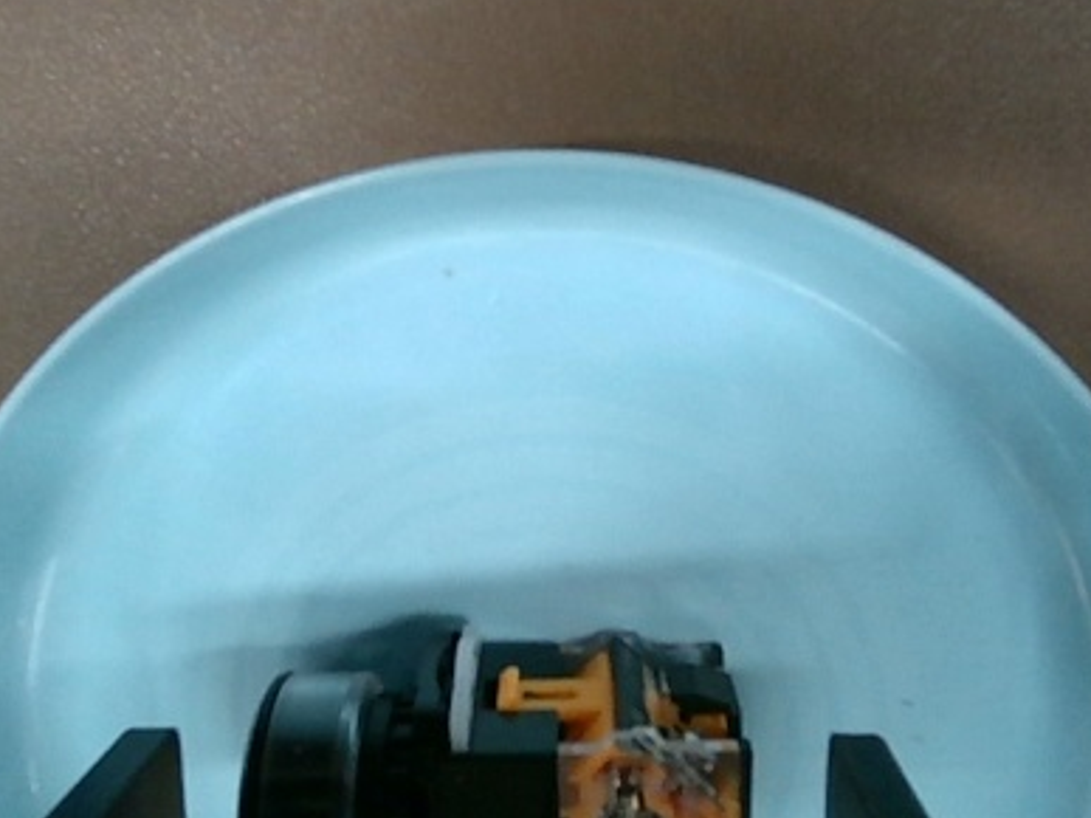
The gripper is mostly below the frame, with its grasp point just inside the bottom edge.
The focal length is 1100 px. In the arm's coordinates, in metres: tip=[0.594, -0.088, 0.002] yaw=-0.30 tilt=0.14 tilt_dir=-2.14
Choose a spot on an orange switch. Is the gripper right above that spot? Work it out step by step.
Orange switch: pixel (579, 802)
Spot straight below the gripper: (503, 792)
Error right in the picture: about 0.012 m
Error up in the picture: about 0.014 m
Picture right, in the arm's axes = (cos(yaw), sin(yaw)) = (cos(-0.30), sin(-0.30)) = (0.955, -0.296)
Picture up, in the arm's axes = (-sin(yaw), cos(yaw)) = (0.296, 0.955)
Move = error right * picture right + error up * picture up = 0.012 * (0.955, -0.296) + 0.014 * (0.296, 0.955) = (0.016, 0.010) m
Goal = tip + move = (0.594, -0.088) + (0.016, 0.010) = (0.610, -0.078) m
Distance to move = sqrt(0.016^2 + 0.010^2) = 0.019 m
Lined up (within 0.02 m)? 0.019 < 0.02, so yes
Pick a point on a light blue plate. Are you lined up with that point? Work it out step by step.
Light blue plate: pixel (508, 370)
Spot straight below the gripper: (503, 792)
Error right in the picture: about 0.003 m
Error up in the picture: about 0.066 m
Picture right, in the arm's axes = (cos(yaw), sin(yaw)) = (cos(-0.30), sin(-0.30)) = (0.955, -0.296)
Picture up, in the arm's axes = (-sin(yaw), cos(yaw)) = (0.296, 0.955)
Move = error right * picture right + error up * picture up = 0.003 * (0.955, -0.296) + 0.066 * (0.296, 0.955) = (0.022, 0.062) m
Goal = tip + move = (0.594, -0.088) + (0.022, 0.062) = (0.616, -0.026) m
Distance to move = sqrt(0.022^2 + 0.062^2) = 0.066 m
Lined up (within 0.02 m)? 0.066 >= 0.02, so no
